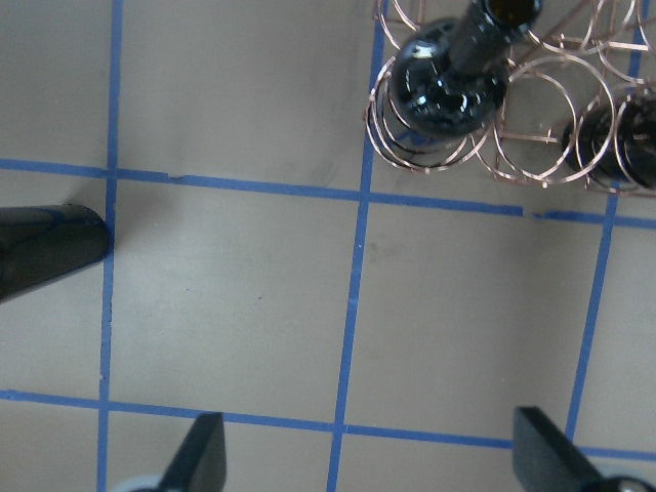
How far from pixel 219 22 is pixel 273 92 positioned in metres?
0.079

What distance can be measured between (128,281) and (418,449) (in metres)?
0.342

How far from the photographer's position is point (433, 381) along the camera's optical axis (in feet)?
1.579

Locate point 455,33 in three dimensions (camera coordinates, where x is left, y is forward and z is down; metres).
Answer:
(-0.059, 0.228, -0.101)

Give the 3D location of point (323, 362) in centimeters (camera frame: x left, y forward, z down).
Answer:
(1.1, 48.0, 12.1)

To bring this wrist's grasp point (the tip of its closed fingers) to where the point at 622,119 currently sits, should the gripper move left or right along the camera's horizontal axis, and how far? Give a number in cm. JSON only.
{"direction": "right", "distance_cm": 19.3}

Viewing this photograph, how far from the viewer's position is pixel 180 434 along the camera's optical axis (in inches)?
19.44

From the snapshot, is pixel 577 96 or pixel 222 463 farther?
pixel 577 96

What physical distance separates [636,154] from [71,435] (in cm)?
57.7

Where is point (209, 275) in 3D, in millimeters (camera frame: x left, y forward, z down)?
(123, 469, 32)

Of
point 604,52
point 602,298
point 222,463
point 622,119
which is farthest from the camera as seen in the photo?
point 602,298

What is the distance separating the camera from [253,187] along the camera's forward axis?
1.495 ft

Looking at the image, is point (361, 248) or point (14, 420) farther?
point (14, 420)

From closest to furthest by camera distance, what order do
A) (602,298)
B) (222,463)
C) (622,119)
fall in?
1. (222,463)
2. (622,119)
3. (602,298)

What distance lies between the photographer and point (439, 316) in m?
0.471

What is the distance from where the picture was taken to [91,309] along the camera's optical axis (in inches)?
18.73

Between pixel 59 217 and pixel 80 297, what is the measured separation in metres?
0.112

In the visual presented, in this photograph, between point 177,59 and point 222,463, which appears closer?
point 222,463

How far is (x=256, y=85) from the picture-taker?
1.449 feet

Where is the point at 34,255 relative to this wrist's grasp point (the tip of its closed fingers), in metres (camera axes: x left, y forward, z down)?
(0.230, 0.185, -0.051)

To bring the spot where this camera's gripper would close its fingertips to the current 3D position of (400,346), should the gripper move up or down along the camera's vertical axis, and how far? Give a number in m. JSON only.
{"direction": "down", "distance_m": 0.044}

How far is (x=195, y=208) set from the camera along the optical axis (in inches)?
18.09

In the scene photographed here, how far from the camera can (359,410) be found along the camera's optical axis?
48.7cm

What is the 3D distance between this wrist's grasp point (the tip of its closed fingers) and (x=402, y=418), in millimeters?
354

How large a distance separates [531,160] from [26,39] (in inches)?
19.15

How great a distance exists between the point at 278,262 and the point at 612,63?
1.193 feet

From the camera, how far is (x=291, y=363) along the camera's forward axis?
0.481 m
